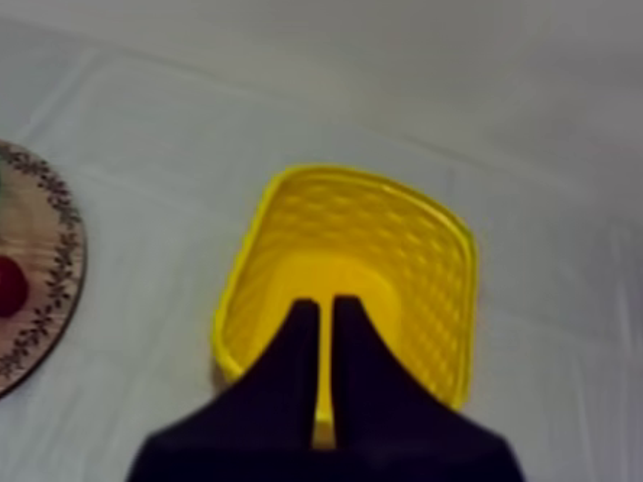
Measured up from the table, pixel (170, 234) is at 0 millimeters.
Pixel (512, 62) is 135 millimeters above the table.
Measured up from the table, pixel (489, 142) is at 32 millimeters.
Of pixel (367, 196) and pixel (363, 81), pixel (367, 196) is higher.
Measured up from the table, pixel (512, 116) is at 75 millimeters.
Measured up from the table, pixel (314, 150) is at 0 millimeters.
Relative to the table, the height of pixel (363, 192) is 86 millimeters.
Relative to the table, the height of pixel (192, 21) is 56 millimeters.
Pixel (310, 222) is 43 millimeters above the table.
